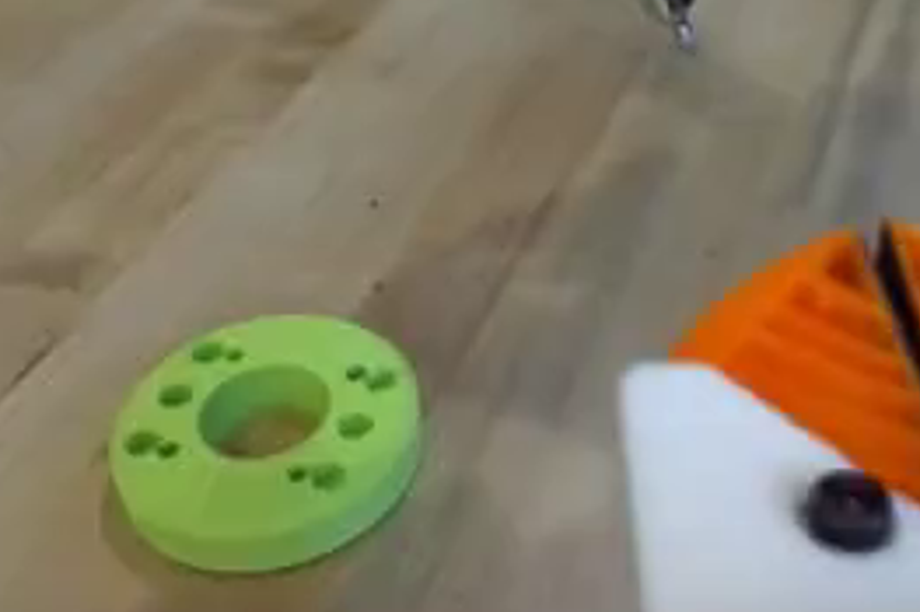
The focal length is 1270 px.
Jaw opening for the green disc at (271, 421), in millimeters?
It's about 84mm across.
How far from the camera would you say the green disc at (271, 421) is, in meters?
Looks like 0.385m.
